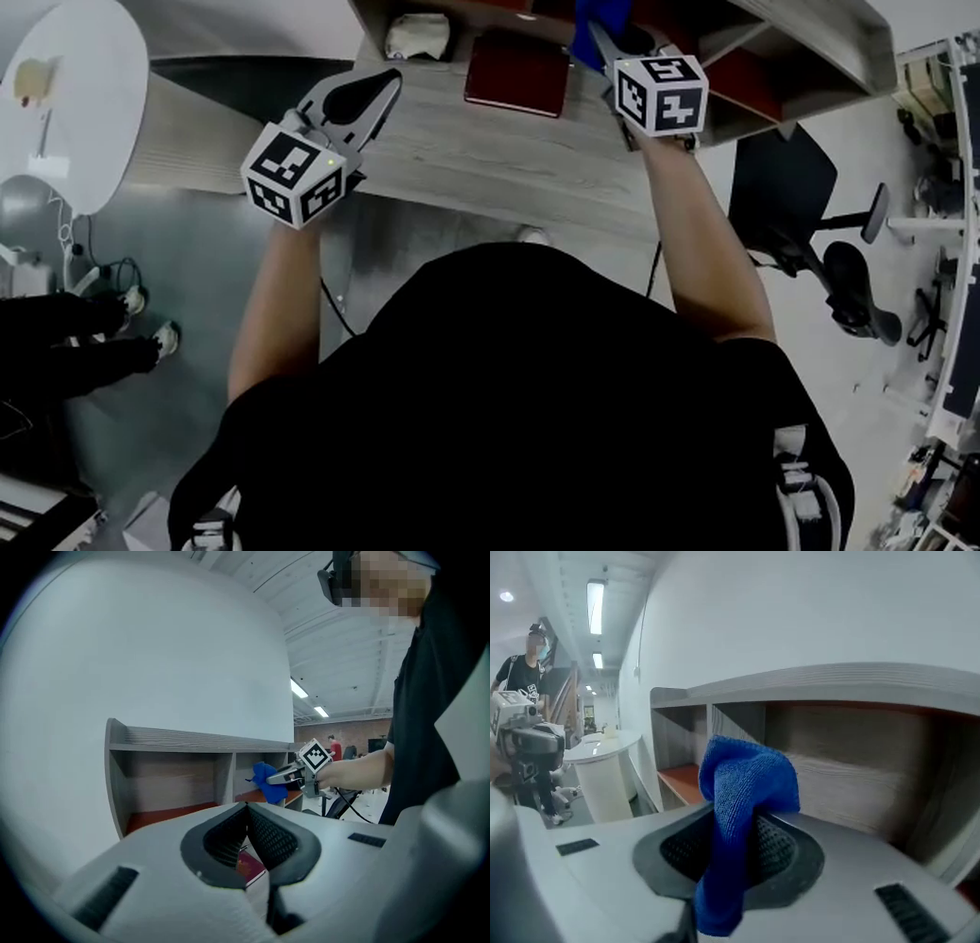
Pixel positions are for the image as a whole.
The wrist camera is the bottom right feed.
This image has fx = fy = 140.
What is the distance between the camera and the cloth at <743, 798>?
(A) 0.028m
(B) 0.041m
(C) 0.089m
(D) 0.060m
C
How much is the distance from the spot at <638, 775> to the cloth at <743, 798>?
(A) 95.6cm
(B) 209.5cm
B
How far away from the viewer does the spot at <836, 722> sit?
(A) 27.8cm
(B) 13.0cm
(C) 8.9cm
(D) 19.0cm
D
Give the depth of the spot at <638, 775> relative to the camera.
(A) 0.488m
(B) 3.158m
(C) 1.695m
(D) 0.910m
C
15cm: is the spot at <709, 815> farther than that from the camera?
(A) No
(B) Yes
A
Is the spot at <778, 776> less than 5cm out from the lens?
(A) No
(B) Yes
A
